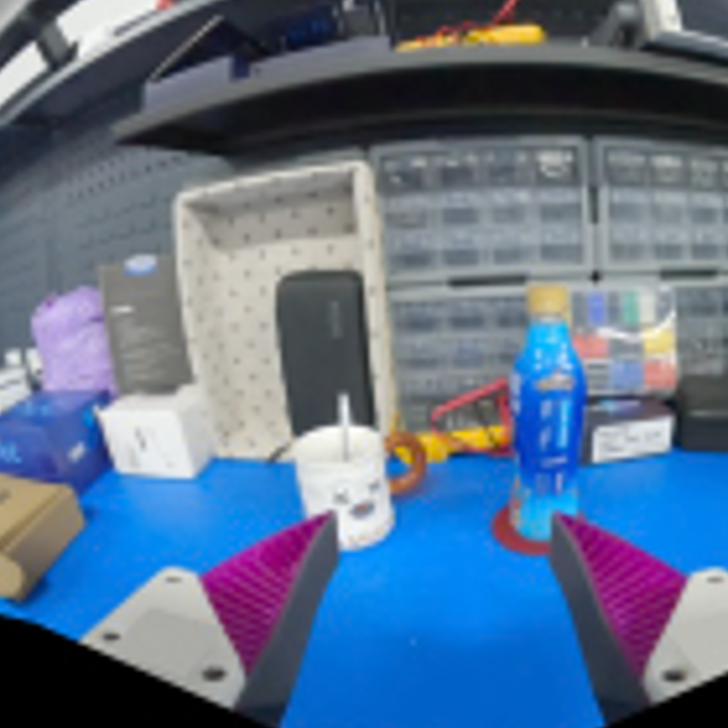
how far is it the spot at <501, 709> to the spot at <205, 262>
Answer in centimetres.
About 58.1 centimetres.
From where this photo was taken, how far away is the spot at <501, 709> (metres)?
It's roughly 0.208 metres from the lens.
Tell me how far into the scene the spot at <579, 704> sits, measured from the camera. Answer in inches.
Depth: 7.6 inches.
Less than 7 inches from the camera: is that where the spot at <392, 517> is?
no
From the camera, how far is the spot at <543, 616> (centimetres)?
Approximately 27.7 centimetres.
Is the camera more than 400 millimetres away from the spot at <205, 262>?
yes
